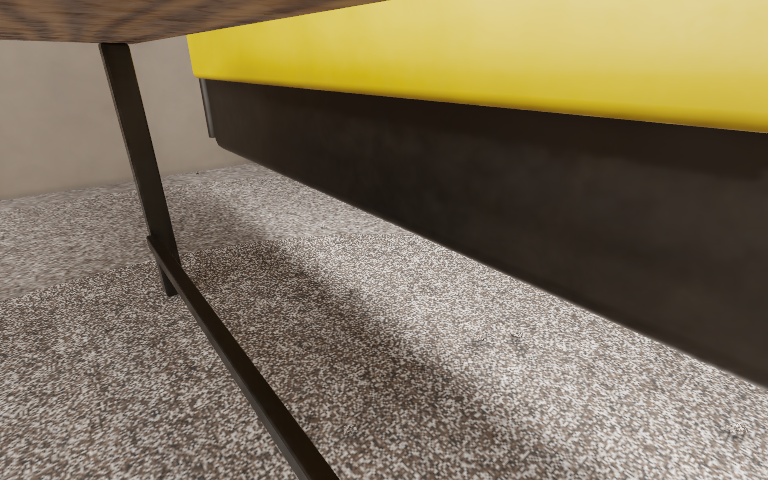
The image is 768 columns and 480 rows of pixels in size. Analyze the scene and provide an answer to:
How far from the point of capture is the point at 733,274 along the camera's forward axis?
457 millimetres

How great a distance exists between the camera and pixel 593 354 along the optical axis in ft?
3.250

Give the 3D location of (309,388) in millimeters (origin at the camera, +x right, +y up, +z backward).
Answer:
(-171, -340, -878)

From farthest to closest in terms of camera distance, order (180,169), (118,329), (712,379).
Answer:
(180,169) → (118,329) → (712,379)

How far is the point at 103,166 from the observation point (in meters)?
2.289

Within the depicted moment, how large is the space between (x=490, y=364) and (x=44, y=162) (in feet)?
8.330

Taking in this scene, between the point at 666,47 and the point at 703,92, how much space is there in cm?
5.8

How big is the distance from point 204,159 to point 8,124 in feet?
3.168

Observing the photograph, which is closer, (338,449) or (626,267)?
(626,267)

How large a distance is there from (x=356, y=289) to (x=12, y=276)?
1.201 meters

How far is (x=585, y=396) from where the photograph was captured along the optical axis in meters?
0.864

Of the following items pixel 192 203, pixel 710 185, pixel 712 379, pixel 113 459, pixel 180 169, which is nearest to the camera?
pixel 710 185

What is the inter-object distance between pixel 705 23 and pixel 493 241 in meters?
0.423

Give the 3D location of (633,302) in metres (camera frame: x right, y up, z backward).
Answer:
(0.360, -0.090, -0.553)

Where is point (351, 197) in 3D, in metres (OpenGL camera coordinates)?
(-0.089, 0.116, -1.047)

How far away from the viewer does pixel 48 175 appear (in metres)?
2.141

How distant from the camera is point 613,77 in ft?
1.410

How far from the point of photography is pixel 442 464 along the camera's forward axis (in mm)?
714

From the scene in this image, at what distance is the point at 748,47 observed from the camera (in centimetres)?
34.4

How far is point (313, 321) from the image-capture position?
110.8cm

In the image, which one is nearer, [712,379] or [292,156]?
[712,379]

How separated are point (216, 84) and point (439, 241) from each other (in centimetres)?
130.1

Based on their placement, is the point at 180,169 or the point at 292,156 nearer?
the point at 292,156
